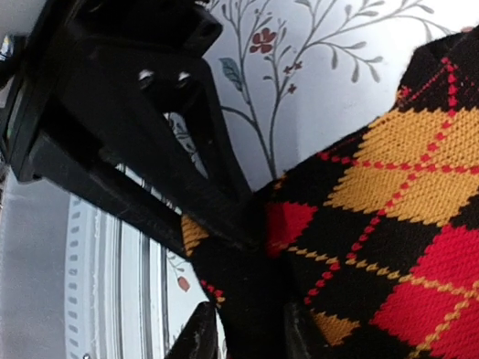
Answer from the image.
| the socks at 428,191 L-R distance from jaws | right: 1.8in |
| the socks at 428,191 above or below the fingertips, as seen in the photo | above |
